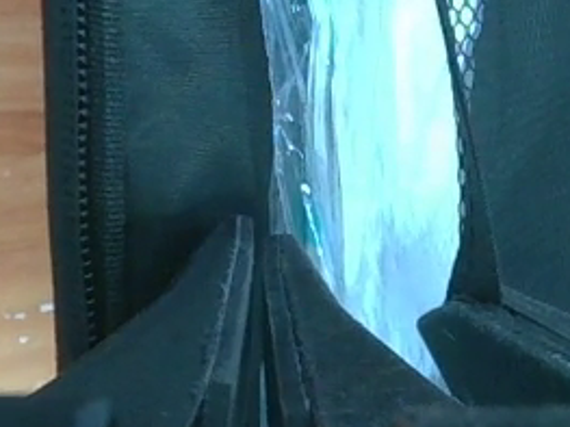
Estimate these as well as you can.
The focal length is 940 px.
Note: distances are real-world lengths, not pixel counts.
The vector from the spot at pixel [40, 243] to the spot at pixel [87, 1] has a length of 17.5 cm.
The z-distance from the camera to the spot at pixel [40, 243] is 28.0 cm.
The depth offset of the spot at pixel [447, 131] relative to the spot at pixel [311, 360] is 9.2 cm.
Looking through the camera, the spot at pixel [510, 345] is about 15.8 cm away.
The spot at pixel [321, 53] lies at roughly 15.6 cm from the camera.
